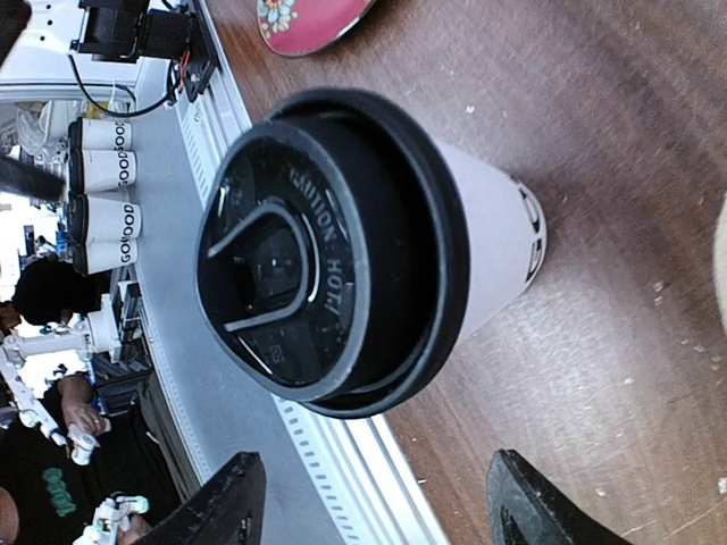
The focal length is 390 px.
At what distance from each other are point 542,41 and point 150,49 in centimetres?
42.6

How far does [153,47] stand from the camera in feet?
1.155

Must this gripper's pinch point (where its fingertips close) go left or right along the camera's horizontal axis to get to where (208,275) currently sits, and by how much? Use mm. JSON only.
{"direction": "left", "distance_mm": 49}

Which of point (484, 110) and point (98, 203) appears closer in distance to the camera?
point (484, 110)

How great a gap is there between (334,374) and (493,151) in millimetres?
140

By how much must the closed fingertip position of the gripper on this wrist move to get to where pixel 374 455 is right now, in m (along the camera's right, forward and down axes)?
(0.002, 0.165, 0.080)

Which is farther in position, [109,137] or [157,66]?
[109,137]

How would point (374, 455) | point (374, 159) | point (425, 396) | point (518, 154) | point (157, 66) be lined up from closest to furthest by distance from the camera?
point (374, 159), point (518, 154), point (425, 396), point (374, 455), point (157, 66)

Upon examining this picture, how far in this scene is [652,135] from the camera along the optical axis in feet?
0.398

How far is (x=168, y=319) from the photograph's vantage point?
0.540m

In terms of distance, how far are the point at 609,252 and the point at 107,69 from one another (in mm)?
809

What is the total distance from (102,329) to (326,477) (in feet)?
2.658

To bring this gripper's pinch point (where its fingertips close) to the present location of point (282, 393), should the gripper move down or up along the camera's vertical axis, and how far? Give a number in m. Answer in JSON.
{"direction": "up", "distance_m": 0.023}

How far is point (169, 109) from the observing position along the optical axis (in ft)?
1.497

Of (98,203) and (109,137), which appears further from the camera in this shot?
(109,137)

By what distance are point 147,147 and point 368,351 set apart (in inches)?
25.01

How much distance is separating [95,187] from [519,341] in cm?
68.7

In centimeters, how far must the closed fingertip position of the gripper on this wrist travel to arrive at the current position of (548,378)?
11.3

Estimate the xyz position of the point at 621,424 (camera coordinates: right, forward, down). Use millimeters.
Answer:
(117, 142, 71)

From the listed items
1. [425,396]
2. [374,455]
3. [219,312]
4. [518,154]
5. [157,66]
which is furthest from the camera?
[157,66]

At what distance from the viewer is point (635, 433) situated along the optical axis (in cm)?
13.7

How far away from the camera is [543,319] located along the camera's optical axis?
16.7 centimetres

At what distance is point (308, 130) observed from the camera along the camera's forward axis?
0.253 ft

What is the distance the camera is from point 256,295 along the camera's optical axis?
102 millimetres

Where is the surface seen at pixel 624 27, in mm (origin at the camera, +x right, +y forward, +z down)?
(110, 118, -104)

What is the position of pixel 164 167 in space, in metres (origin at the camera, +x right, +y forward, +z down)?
(-0.291, 0.482, -0.145)

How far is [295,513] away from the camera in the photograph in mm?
354
